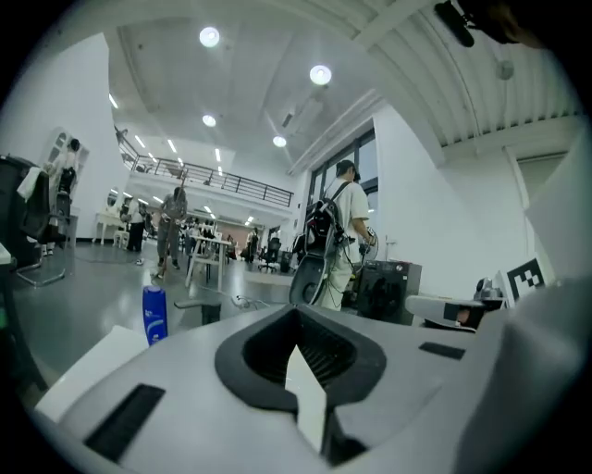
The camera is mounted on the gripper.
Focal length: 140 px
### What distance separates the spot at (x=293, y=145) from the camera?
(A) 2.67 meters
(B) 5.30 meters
(B) 5.30 meters

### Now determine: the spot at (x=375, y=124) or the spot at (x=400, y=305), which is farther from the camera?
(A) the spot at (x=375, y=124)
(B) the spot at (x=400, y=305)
(A) the spot at (x=375, y=124)

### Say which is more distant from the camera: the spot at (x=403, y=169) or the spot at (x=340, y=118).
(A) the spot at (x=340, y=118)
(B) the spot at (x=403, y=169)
(A) the spot at (x=340, y=118)

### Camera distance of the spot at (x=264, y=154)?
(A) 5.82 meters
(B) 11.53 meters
(A) 5.82 meters

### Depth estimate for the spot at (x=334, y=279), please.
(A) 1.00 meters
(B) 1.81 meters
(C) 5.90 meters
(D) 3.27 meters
(A) 1.00 meters

